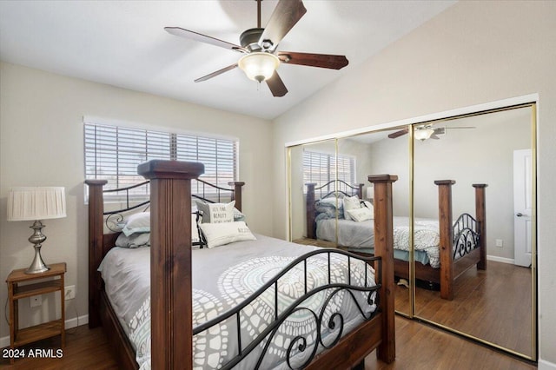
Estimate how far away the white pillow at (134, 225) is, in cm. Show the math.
Opposite edges: (122, 229), (150, 229)
Real span ≈ 26.5 cm
Apparent span = 150 − 122 = 28 px
Focal length ≈ 260 px
Distance = focal length × real span / apparent span = 260 × 26.5 / 28 = 246.1 cm
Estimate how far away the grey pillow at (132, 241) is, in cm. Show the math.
Opposite edges: (115, 241), (149, 240)
Real span ≈ 31.3 cm
Apparent span = √((149 − 115)² + (241 − 240)²) = 34 px
Distance = focal length × real span / apparent span = 260 × 31.3 / 34 = 239.4 cm
